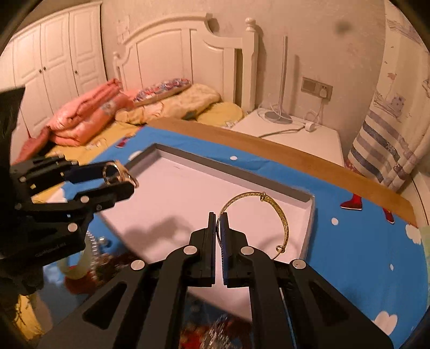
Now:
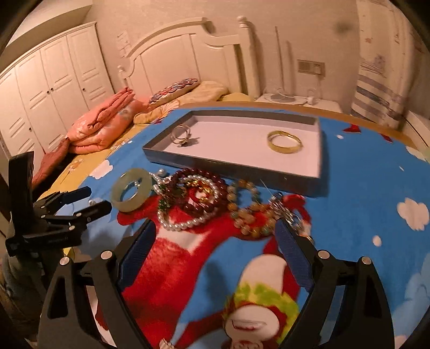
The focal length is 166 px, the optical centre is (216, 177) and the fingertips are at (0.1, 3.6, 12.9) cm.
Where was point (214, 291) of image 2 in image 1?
out of view
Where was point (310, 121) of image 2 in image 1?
[302, 197]
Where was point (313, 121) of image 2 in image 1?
[307, 198]
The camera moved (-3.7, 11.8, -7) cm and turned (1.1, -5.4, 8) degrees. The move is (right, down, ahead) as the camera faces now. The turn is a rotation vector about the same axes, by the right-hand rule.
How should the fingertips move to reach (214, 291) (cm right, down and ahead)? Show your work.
Same point in image 1: out of view, so can't triangulate
Estimated depth ≈ 12.3 cm
Right of the camera ≈ -0.1 cm
Down from the camera ≈ 10.2 cm
From the fingertips = (right, down, depth) − fingertips = (-0.1, 10.2, 12.3) − (0.1, 3.6, 12.9) = (-0.2, 6.6, -0.6) cm
Between the fingers? no
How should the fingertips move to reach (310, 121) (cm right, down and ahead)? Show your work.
Same point in image 1: (302, 197)
Lens distortion: too large to triangulate
Estimated depth ≈ 26.3 cm
Right of the camera ≈ 17.7 cm
Down from the camera ≈ -10.5 cm
From the fingertips = (right, down, depth) − fingertips = (17.7, -10.5, 26.3) − (0.1, 3.6, 12.9) = (17.6, -14.1, 13.4) cm
Between the fingers? no
